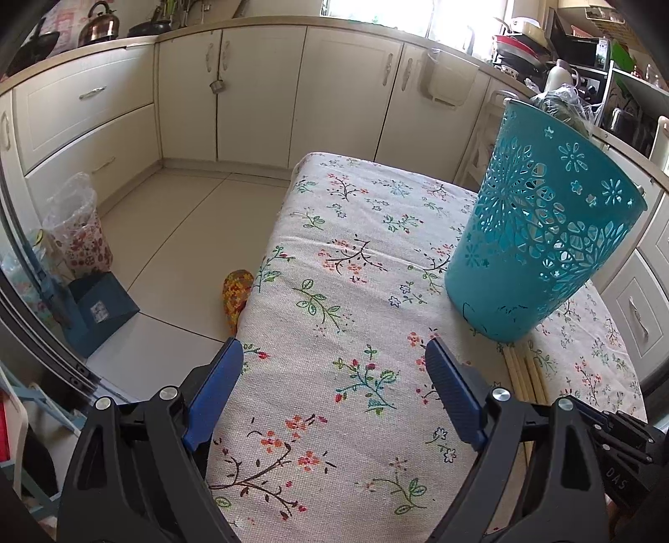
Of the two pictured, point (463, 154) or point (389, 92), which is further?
point (463, 154)

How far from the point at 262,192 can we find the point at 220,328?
0.68 meters

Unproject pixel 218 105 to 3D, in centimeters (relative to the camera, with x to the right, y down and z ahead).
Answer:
(-50.8, -73.3, 88.3)

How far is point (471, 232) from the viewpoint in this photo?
17.0cm

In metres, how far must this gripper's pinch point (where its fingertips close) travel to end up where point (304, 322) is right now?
0.03

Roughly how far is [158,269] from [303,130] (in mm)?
779

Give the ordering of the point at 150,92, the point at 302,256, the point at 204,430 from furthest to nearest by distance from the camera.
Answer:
the point at 150,92 → the point at 302,256 → the point at 204,430

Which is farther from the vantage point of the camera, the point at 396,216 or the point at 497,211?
the point at 396,216

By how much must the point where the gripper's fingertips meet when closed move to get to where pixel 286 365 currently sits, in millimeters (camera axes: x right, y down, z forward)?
(-25, 16, 2)

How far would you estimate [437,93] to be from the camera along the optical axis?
687 millimetres

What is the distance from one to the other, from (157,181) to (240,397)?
135.0 cm

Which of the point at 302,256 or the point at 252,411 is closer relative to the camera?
the point at 252,411

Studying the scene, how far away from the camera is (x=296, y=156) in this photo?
1.05 m

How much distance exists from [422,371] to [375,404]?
39 millimetres

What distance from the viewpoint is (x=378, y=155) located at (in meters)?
1.00

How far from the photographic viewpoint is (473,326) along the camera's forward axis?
176mm

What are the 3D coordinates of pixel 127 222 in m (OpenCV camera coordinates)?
(-0.850, -0.201, 0.800)

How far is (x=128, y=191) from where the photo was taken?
35.88 inches

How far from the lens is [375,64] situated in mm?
725

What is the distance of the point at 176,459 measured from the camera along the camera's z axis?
0.04 m

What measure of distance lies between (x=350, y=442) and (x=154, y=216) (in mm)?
1091

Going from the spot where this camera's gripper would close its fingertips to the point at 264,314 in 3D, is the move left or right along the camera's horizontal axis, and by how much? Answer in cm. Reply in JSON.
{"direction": "left", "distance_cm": 4.2}

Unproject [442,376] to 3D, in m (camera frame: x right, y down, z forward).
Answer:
(0.044, 0.042, 0.091)

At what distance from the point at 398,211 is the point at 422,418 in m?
0.21

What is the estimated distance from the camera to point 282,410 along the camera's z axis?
114mm

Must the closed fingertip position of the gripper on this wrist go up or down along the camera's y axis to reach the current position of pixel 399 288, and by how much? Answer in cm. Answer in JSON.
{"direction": "up", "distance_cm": 2.2}

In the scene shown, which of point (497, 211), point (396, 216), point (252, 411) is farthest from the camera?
point (396, 216)
